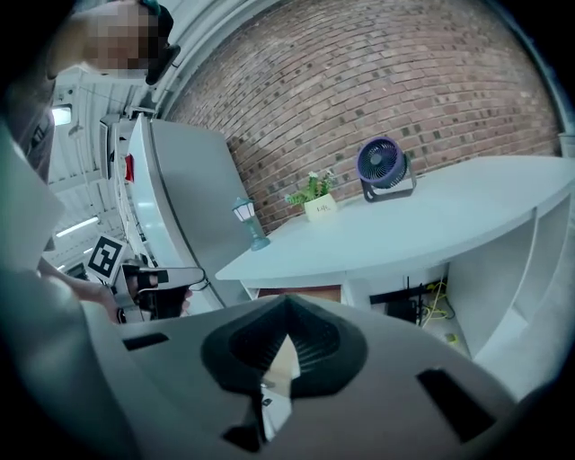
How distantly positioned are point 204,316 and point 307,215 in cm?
49.2

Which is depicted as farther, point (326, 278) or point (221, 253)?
point (221, 253)

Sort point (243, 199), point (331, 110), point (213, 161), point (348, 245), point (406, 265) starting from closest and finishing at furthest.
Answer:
point (406, 265) → point (348, 245) → point (243, 199) → point (331, 110) → point (213, 161)

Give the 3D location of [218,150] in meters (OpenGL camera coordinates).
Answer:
(-0.431, 0.482, -0.712)

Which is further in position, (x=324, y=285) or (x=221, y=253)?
(x=221, y=253)

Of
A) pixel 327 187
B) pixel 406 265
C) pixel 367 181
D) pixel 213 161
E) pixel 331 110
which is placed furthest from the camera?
pixel 213 161

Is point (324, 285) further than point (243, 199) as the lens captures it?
No

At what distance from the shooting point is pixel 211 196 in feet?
1.992

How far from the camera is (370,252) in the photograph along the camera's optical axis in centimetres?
18.1

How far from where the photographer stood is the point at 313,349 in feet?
0.237

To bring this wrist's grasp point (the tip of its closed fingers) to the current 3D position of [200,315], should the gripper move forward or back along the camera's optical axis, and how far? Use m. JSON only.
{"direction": "back", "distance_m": 0.044}

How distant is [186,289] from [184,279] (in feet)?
0.109

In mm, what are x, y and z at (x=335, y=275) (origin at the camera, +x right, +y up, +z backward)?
(95, -95, -260)

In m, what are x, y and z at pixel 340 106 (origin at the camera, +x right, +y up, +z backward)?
(0.268, 0.629, -0.530)

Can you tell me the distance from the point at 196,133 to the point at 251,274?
0.825 metres

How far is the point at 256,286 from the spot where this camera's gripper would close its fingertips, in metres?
0.314

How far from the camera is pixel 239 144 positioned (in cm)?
82.0

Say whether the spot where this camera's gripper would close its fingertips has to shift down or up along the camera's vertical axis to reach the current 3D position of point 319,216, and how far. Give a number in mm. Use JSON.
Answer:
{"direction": "up", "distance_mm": 99}

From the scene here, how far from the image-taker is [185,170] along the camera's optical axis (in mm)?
501

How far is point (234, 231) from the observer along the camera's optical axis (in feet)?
2.251

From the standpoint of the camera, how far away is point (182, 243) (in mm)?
432

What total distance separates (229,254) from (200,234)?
0.167 meters

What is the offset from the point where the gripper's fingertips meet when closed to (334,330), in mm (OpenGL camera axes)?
(31, 1, 48)

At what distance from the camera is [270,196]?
86.9 centimetres

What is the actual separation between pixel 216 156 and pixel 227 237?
48.5cm

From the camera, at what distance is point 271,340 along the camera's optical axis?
0.082 m

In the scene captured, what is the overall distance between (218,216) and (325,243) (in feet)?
1.804
